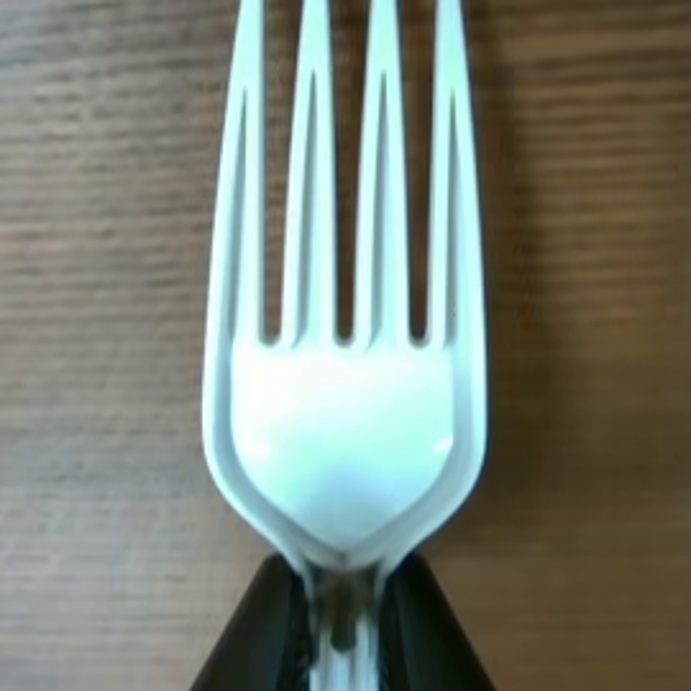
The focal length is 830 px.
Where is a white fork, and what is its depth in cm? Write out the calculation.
Position in the image: (341, 415)
Endpoints: (206, 348), (484, 348)
Size in pixels = 484 − 206 = 278 px
Physical size ≈ 2.9 cm
Depth = focal length × physical size ÷ size in pixels = 830 × 2.9 ÷ 278 = 8.7 cm
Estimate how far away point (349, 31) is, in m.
0.083
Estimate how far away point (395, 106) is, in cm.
8.3
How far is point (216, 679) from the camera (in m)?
0.065
